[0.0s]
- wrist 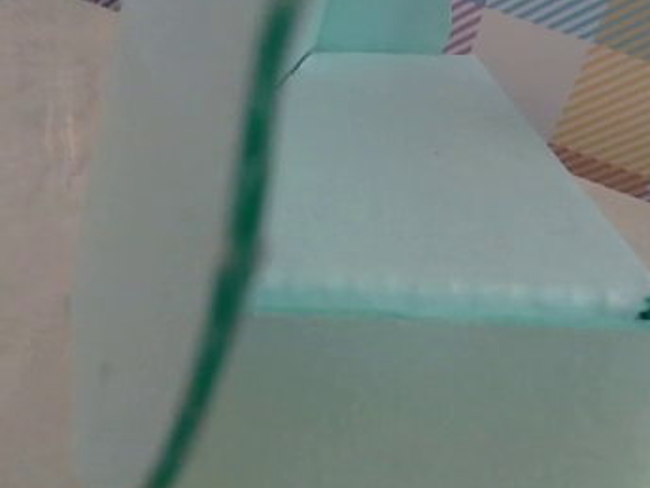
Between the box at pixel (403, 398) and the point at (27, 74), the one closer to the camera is the box at pixel (403, 398).
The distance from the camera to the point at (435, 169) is 0.065 meters.
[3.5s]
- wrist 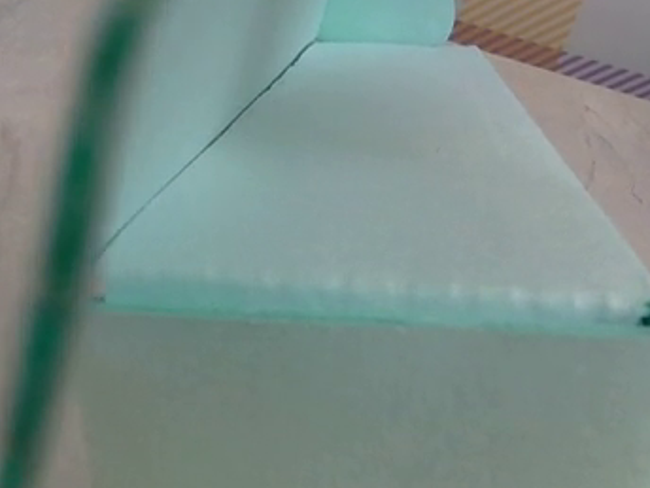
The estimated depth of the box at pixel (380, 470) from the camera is 0.047 meters.
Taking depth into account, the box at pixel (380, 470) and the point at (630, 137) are 0.480 meters apart.
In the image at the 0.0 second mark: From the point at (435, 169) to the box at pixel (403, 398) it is 0.025 meters.
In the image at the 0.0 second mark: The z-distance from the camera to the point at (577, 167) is 0.626 meters.
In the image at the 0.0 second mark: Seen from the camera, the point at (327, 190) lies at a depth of 0.060 meters.
